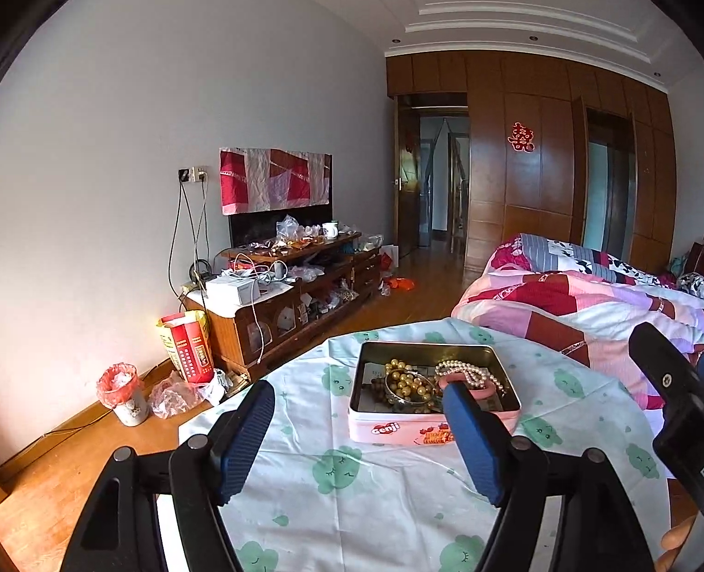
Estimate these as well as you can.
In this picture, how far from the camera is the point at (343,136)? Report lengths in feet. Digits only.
7.6

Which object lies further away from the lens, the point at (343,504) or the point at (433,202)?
point at (433,202)

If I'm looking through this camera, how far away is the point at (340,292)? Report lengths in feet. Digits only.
6.3

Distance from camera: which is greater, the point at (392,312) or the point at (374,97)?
point at (374,97)

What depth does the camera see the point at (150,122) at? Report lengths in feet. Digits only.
3.2

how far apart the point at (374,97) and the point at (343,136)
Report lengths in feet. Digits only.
2.9

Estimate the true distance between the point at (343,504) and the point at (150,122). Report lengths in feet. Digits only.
5.3

